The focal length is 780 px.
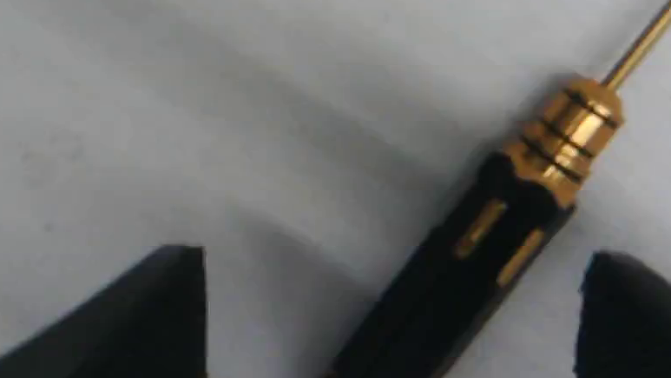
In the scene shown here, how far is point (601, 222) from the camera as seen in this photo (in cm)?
14.8

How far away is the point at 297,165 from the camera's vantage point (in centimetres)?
15.1

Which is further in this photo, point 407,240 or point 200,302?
point 407,240

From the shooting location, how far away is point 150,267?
109mm

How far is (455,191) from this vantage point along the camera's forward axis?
0.149 metres

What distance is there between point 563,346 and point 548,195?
3.6cm

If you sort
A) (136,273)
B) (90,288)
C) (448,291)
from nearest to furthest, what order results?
1. (136,273)
2. (448,291)
3. (90,288)

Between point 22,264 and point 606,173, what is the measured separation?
0.384ft

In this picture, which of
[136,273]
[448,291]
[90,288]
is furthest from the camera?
[90,288]

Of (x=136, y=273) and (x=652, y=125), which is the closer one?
(x=136, y=273)

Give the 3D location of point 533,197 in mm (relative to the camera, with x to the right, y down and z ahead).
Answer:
(35, 2, 137)

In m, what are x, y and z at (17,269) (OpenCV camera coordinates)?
(-0.064, 0.016, 0.163)

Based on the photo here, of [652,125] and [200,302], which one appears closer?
[200,302]

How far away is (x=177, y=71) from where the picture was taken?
14.9cm

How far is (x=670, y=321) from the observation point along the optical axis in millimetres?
92

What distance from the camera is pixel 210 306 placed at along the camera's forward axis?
0.527 feet

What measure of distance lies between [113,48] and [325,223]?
2.07 inches

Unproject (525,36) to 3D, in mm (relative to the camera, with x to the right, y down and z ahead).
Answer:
(35, -28, 141)

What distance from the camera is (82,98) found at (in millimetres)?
153

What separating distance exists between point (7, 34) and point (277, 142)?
0.182ft

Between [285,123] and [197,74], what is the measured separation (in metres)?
0.019

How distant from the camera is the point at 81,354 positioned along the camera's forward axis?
0.281ft

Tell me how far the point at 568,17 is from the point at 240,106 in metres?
0.064
